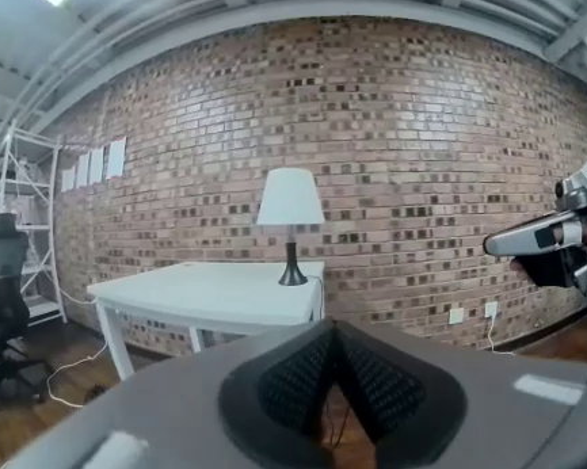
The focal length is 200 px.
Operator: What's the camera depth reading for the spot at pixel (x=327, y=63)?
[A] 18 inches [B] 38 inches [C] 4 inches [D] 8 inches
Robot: [B]
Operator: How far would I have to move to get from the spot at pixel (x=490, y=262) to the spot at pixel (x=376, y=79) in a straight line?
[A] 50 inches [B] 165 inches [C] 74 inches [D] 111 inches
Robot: [A]
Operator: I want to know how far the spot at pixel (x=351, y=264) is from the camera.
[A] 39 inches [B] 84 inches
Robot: [A]
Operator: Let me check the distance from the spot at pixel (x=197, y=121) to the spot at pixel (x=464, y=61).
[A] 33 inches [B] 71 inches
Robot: [B]
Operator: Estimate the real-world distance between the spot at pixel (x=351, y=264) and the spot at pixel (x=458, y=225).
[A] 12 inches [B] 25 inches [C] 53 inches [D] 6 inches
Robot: [B]
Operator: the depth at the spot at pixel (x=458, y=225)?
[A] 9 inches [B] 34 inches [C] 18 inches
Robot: [B]
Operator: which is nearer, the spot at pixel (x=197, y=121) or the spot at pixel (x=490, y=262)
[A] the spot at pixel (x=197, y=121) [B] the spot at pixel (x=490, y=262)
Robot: [B]
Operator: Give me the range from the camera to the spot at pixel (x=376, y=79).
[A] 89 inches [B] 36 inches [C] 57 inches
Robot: [B]
